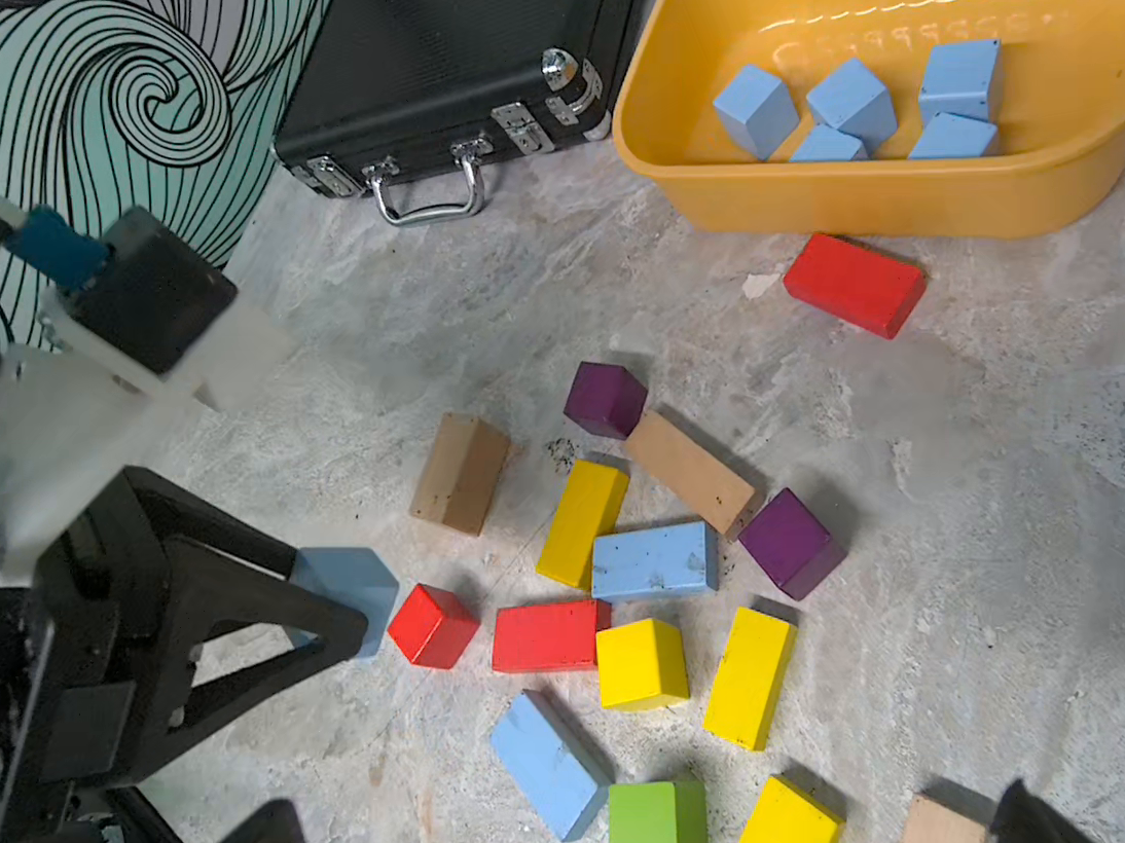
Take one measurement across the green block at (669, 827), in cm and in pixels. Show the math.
True size ≈ 3.9 cm
Edge pixels: (609, 831), (706, 825)
Size in the image = √((706 − 609)² + (831 − 825)²) = 97 px
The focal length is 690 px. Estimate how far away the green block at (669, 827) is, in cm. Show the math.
Distance = focal length × true size / size in the image = 690 × 3.9 / 97 = 27.7 cm
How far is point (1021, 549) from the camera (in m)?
0.271
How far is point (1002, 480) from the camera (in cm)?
28.3
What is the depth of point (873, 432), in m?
0.315
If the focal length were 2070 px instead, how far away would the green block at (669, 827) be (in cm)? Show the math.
Distance = focal length × true size / size in the image = 2070 × 3.9 / 97 = 83.2 cm
